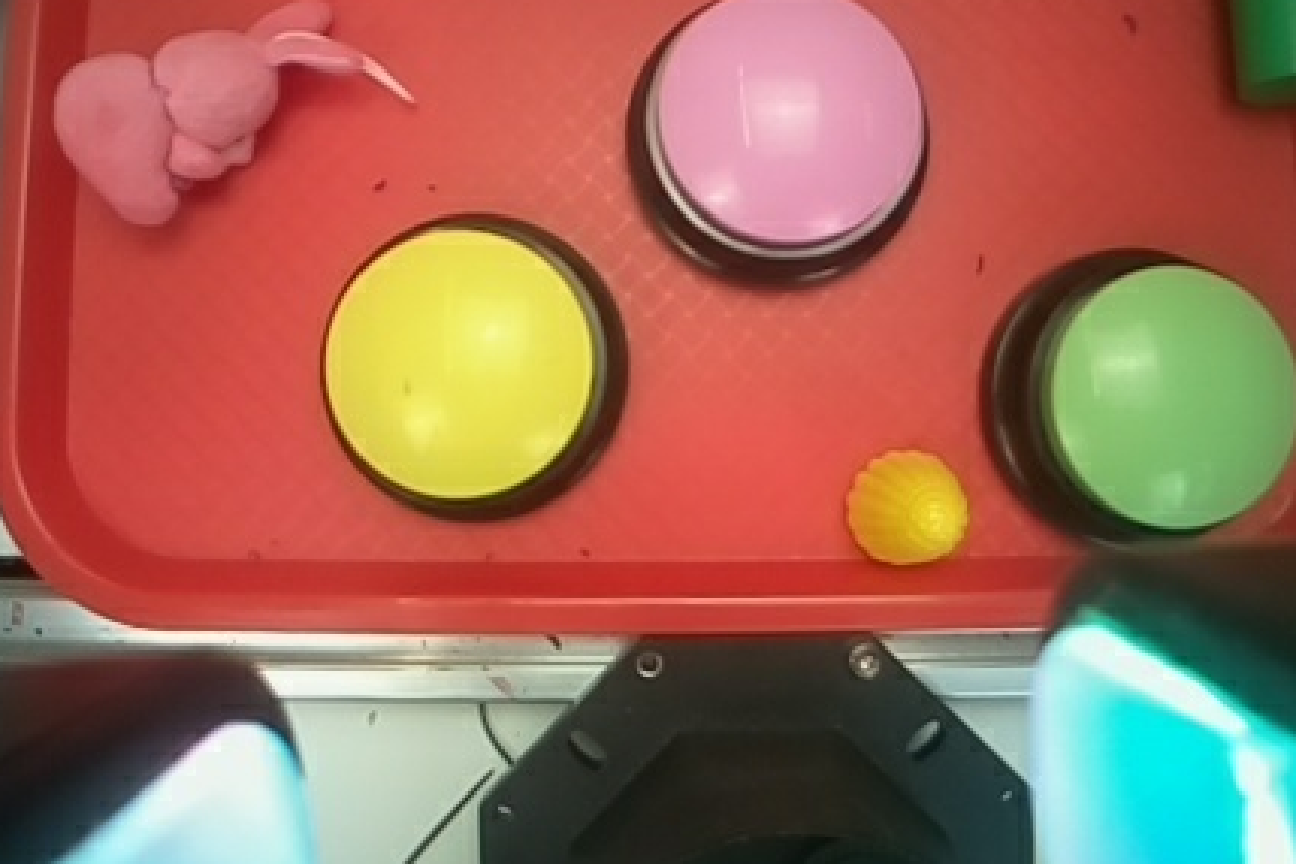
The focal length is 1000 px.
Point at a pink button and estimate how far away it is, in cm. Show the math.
Position in the image: (780, 125)
Endpoints: (644, 131), (925, 131)
Size in pixels = 925 − 644 = 281 px
Actual size ≈ 7.8 cm
Depth = focal length × actual size ÷ size in pixels = 1000 × 7.8 ÷ 281 = 27.8 cm
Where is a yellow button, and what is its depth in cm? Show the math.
Position in the image: (469, 364)
Endpoints: (321, 368), (620, 368)
Size in pixels = 620 − 321 = 299 px
Actual size ≈ 7.9 cm
Depth = focal length × actual size ÷ size in pixels = 1000 × 7.9 ÷ 299 = 26.4 cm
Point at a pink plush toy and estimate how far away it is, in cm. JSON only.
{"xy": [182, 116], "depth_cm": 26.6}
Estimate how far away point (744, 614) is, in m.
0.278
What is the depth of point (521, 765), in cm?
27.5
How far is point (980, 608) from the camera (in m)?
0.279
